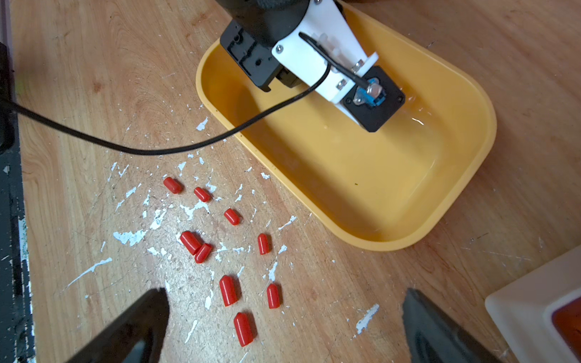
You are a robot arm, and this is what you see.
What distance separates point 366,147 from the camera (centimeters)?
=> ~25.4 cm.
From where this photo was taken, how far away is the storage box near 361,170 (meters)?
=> ~0.248 m.
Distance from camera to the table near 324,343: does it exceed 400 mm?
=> No.
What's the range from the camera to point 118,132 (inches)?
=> ~11.8 in.
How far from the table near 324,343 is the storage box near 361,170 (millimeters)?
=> ~151 mm.
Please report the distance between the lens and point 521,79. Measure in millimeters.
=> ~258 mm.
